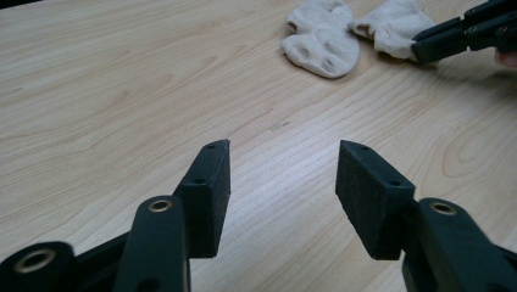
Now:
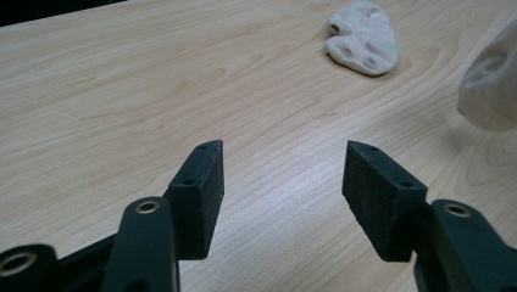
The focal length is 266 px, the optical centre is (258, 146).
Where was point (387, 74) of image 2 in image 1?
[346, 76]
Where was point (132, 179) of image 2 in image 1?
[54, 212]
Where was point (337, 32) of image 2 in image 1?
[295, 30]
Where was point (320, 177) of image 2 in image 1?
[266, 198]
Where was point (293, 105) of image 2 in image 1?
[243, 115]
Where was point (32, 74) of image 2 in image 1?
out of view
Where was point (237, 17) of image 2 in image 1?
[190, 14]
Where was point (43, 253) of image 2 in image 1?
on the gripper
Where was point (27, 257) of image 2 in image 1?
on the gripper
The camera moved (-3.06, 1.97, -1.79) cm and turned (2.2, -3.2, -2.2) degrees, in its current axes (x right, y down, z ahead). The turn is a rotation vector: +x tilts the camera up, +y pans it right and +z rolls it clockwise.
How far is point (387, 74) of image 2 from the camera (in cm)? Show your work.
Same point in image 1: (346, 76)
Lens distortion: small
With the camera's turn undone = (346, 76) rotated by (-2.2, 3.2, 2.2) degrees = (364, 89)
Parallax in x = 364 - 387 = -23 px
Pixels from centre = 364 - 258 = 106 px
Depth = (focal length · move right - pixels from centre · move ahead) / parallax = (266 · (-3.06) - 106 · (-1.79)) / (-23) = (-813.96 - (-189.74)) / (-23) = -624.22 / (-23) = 27.1 cm
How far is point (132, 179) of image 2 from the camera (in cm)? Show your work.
Same point in image 1: (54, 212)
Lens distortion: small
With the camera's turn undone = (54, 212) rotated by (-2.2, 3.2, 2.2) degrees = (72, 213)
Parallax in x = 72 - 132 = -60 px
Pixels from centre = 72 - 258 = -186 px
Depth = (focal length · move right - pixels from centre · move ahead) / parallax = (266 · (-3.06) - (-186) · (-1.79)) / (-60) = (-813.96 - 332.94) / (-60) = -1146.9 / (-60) = 19.1 cm
